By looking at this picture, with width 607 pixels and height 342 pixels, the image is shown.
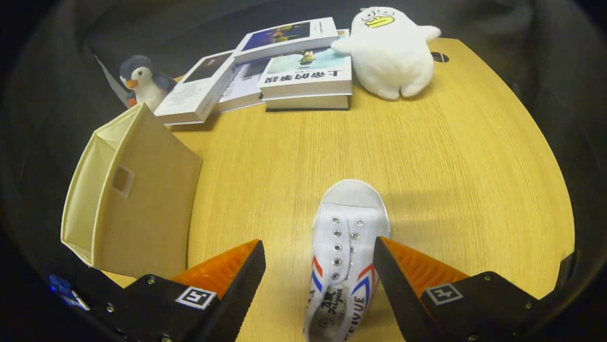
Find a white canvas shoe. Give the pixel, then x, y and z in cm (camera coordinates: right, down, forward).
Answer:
(342, 258), at (3.9, 10.5, 20.9)

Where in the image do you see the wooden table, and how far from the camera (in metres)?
(452, 163), 0.269 metres

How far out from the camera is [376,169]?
11.86 inches

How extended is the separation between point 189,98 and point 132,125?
227mm

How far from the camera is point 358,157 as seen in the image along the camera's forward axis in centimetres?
32.0

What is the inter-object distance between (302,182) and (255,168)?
9.0 centimetres

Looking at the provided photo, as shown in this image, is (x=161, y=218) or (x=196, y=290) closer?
(x=196, y=290)

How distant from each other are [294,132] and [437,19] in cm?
65.9

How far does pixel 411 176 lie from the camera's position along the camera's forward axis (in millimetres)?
280

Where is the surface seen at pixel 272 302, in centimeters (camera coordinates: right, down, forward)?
(-4.5, 20.3, 24.3)

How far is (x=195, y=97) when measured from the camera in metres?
0.409

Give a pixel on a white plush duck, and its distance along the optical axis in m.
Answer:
(390,51), 0.278 m

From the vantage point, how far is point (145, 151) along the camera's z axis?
0.818ft

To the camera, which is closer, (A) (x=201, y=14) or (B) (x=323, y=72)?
(B) (x=323, y=72)

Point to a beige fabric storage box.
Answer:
(131, 197)

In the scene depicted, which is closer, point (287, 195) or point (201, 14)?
point (287, 195)

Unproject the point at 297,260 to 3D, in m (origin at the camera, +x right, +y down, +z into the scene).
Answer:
(-0.009, 0.135, 0.267)

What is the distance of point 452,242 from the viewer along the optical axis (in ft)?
0.716

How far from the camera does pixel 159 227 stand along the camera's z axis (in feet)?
0.843

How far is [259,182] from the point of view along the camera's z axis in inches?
13.59

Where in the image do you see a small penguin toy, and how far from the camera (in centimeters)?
[143,82], 40.4 centimeters

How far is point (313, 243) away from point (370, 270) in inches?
2.81
